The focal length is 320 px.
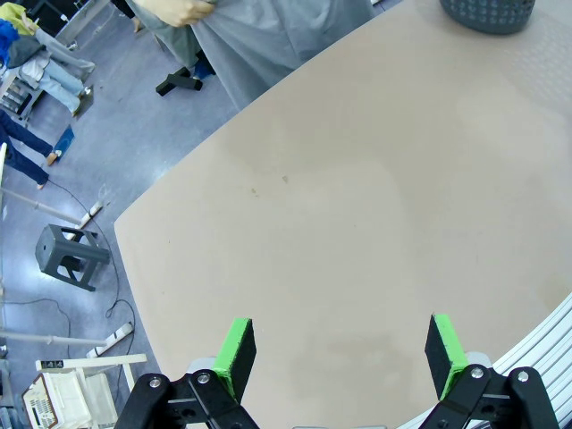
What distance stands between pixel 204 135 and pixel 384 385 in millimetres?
1739

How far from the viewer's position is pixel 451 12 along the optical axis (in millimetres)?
456

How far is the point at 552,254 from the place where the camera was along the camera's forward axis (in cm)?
32.7

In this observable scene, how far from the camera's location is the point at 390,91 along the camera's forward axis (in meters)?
0.486

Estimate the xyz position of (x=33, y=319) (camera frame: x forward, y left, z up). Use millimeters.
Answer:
(2082, 2173, -868)

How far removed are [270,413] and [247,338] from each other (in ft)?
1.251

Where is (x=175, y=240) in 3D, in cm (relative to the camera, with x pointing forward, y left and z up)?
(56.6, 20.1, -4.0)

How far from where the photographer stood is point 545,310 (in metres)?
0.313

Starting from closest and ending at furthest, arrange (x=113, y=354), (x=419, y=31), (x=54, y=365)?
(x=419, y=31), (x=54, y=365), (x=113, y=354)

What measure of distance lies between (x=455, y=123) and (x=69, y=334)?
247.6cm

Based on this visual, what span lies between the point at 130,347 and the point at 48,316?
41.74 inches

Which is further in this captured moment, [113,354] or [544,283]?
[113,354]

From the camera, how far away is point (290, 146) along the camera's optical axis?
1.731ft

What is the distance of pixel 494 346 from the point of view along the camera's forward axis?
330 millimetres

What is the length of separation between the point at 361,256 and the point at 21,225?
3.579m

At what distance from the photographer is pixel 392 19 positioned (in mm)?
525

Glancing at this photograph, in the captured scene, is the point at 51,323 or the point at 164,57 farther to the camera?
the point at 164,57

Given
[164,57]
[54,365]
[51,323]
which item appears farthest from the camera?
[164,57]

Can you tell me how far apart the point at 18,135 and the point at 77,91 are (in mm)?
796

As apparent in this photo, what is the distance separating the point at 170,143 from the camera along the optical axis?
1934 mm

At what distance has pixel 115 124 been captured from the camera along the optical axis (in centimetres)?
227.5

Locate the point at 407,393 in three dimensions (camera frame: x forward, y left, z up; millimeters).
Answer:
(358, -158, -228)

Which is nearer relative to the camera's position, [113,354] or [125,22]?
[113,354]
